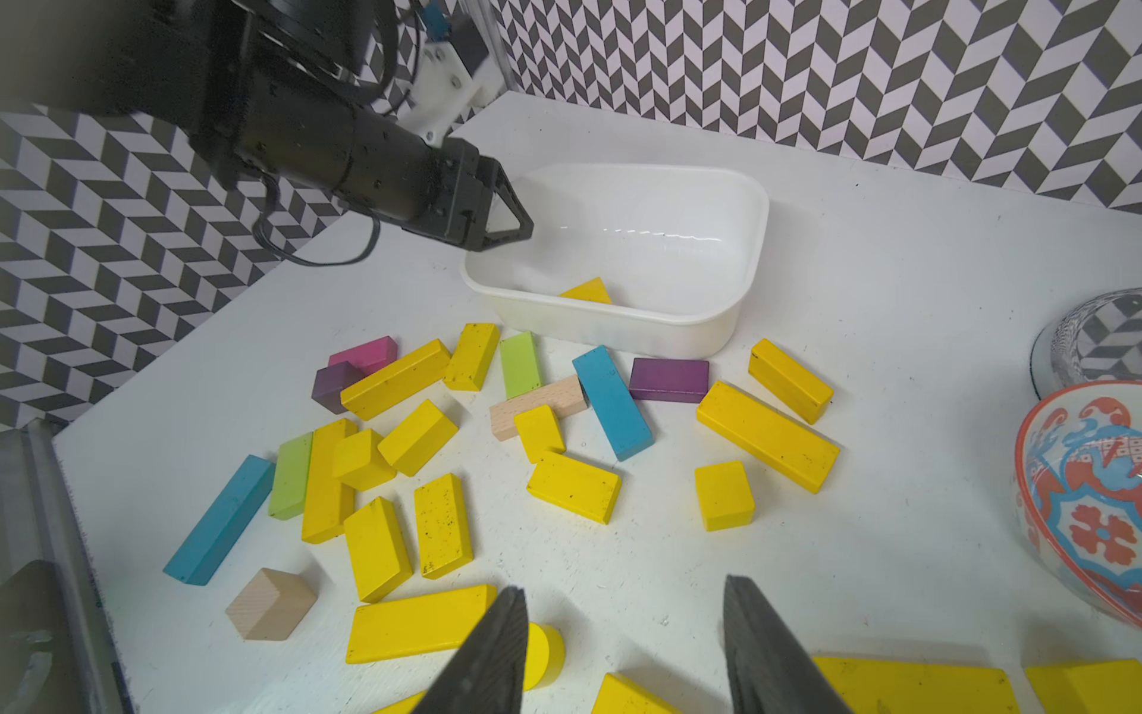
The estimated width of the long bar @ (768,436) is 3.3 centimeters.
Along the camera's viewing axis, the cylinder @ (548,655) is 21.6 centimeters out.
